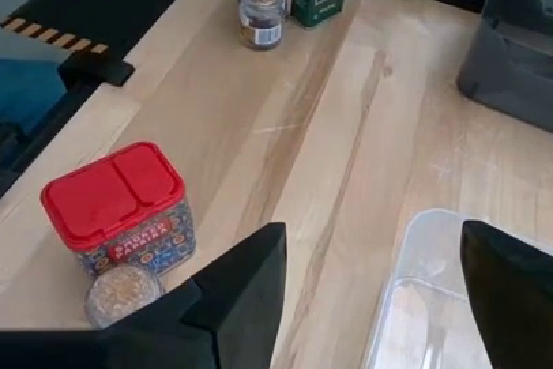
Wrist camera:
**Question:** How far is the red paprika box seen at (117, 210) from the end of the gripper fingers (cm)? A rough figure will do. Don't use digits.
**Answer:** seventeen centimetres

